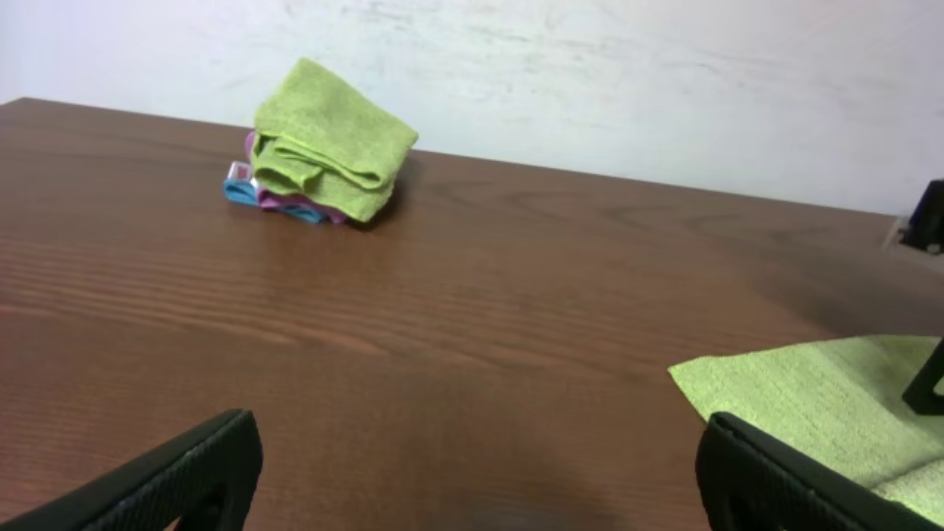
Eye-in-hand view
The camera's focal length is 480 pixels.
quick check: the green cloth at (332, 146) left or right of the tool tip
Left

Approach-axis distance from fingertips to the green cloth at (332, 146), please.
33.8 cm

